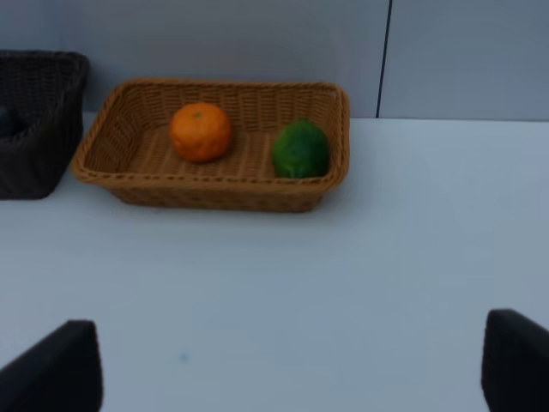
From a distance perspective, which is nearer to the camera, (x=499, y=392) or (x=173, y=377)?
(x=499, y=392)

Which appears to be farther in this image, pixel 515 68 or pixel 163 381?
pixel 515 68

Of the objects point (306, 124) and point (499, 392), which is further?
point (306, 124)

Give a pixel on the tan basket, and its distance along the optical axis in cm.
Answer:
(214, 192), 54.0 cm

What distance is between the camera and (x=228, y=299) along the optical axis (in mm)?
494

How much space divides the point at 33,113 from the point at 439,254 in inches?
22.02

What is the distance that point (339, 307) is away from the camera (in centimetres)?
48.1

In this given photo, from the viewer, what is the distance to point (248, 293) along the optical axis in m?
0.497

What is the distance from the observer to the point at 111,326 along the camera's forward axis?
477 mm

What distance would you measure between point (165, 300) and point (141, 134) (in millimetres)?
269

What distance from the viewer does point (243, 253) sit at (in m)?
0.535

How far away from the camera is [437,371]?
0.430 meters

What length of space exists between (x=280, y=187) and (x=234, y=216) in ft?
0.287

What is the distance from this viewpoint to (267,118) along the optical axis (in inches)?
26.20

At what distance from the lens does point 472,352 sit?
0.442 m

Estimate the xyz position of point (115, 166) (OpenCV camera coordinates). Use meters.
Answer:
(-0.186, -0.051, 0.612)

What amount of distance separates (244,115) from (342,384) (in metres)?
0.370

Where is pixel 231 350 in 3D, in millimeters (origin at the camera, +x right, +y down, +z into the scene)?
(-37, 122, 453)
